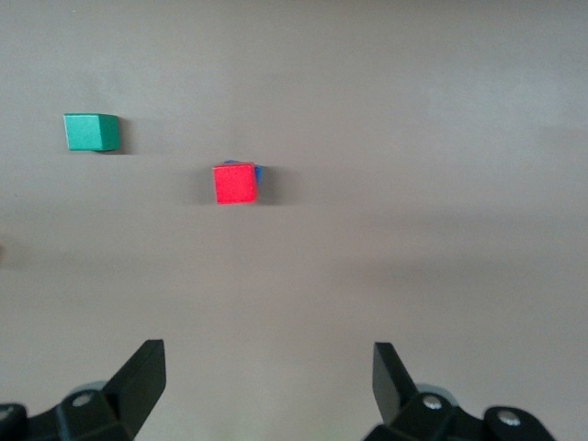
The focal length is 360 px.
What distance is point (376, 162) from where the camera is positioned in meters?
0.55

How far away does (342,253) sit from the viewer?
58.0 cm

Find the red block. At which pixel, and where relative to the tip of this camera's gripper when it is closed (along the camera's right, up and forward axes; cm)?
(234,182), offset (-6.9, 11.1, 29.8)

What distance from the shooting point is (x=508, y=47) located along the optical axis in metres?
0.51

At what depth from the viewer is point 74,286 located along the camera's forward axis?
1.932ft

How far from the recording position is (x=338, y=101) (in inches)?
20.82

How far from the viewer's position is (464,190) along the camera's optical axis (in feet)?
1.83

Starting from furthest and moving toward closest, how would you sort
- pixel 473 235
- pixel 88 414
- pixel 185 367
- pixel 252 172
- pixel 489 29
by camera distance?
pixel 185 367 > pixel 473 235 > pixel 489 29 > pixel 252 172 > pixel 88 414

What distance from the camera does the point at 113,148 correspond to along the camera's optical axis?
0.52m

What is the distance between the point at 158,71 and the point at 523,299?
0.69m

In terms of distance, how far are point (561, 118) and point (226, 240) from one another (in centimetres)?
55.1

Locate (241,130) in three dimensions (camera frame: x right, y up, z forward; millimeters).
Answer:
(-83, 138, 537)

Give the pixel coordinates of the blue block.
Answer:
(258,171)

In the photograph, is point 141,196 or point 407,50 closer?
point 407,50

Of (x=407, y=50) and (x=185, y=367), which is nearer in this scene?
(x=407, y=50)

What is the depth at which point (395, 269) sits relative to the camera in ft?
1.92

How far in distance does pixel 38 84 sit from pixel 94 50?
100 mm

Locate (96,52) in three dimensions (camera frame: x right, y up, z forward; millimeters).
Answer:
(-291, 246, 512)

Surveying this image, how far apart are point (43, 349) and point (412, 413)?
0.72 metres
